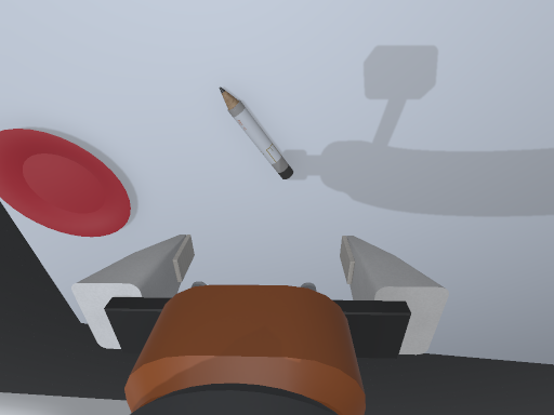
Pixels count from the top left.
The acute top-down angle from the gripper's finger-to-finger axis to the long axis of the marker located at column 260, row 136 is 57°.
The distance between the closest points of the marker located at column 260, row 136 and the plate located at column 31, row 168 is 17.7 centimetres.
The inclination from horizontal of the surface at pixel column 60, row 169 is 0°.
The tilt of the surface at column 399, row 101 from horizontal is 0°.
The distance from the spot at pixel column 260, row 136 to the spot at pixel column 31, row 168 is 31.5 centimetres.
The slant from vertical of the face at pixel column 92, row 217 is 69°.
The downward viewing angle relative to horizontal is 49°.
